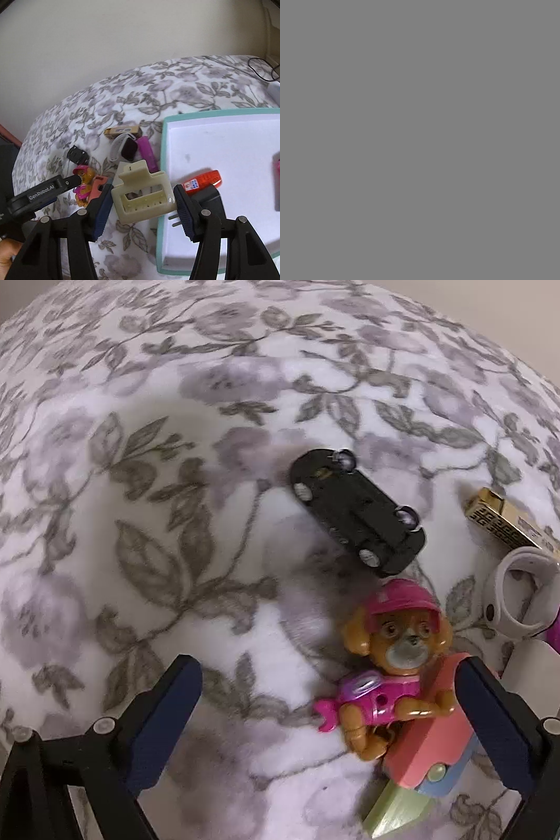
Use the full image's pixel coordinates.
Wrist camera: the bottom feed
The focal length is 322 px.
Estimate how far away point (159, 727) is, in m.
0.075
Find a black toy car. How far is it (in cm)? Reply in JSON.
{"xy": [359, 512], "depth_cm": 14.6}
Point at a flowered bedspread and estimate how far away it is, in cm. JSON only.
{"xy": [92, 472], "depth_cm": 15.3}
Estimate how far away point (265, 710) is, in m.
0.136
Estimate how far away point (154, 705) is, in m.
0.076
